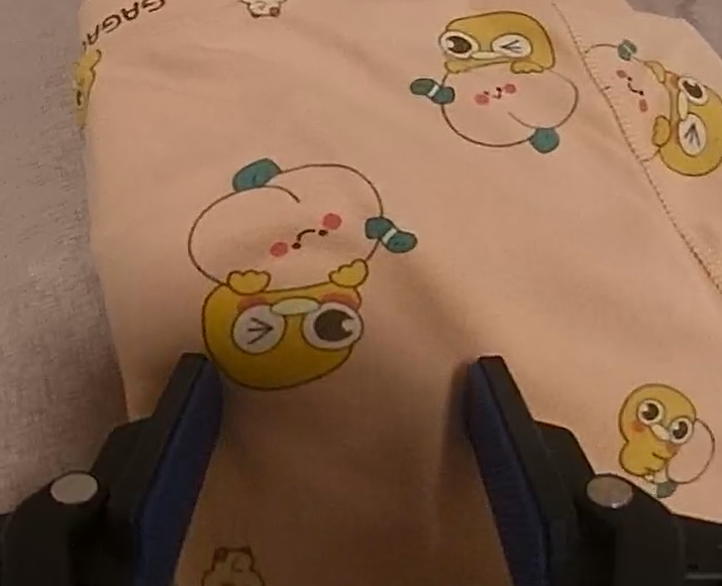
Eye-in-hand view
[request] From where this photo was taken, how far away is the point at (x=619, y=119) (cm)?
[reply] 15.2 cm.
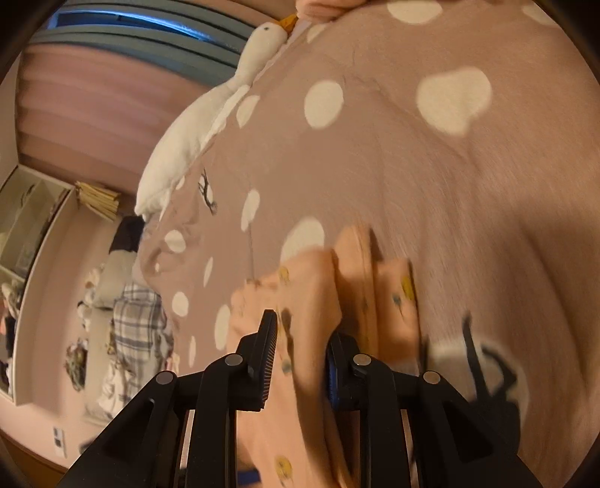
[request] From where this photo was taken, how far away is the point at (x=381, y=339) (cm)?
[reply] 10.1 cm.
